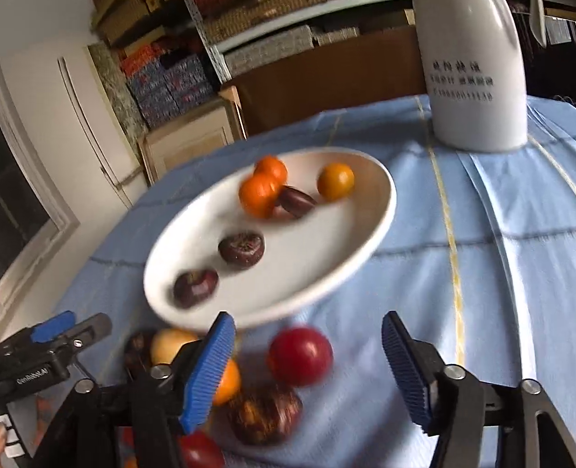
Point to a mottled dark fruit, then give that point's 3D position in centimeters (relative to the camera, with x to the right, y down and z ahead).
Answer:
[264,411], at (-1.4, 9.6, 13.2)

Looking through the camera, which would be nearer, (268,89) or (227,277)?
(227,277)

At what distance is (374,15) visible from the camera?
0.850m

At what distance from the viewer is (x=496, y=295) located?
0.477ft

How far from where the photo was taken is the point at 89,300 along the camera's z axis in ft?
1.155

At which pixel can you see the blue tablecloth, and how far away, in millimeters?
[537,276], 137 millimeters

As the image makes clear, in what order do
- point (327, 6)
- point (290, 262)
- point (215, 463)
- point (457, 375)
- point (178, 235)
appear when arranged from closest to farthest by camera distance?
point (457, 375) → point (215, 463) → point (290, 262) → point (178, 235) → point (327, 6)

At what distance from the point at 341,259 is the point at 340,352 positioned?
0.076m

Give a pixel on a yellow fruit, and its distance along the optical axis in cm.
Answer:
(170, 341), 18.3 cm

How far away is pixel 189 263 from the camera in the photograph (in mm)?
298

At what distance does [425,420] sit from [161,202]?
0.564m

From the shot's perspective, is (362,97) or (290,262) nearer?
(290,262)

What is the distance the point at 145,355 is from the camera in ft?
0.644

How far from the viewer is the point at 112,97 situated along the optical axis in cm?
121.2

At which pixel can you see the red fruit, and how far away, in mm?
[299, 356], 142 mm

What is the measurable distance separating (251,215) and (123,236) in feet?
1.067

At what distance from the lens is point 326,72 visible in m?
0.985

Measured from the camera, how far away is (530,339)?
11.2 centimetres

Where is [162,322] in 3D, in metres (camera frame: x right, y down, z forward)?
(-0.126, 0.087, 0.252)

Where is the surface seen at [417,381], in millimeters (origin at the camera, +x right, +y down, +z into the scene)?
(38, 44, 70)

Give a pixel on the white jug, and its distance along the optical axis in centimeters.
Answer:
(473, 61), 21.1 centimeters

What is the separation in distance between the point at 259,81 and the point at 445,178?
105.2cm
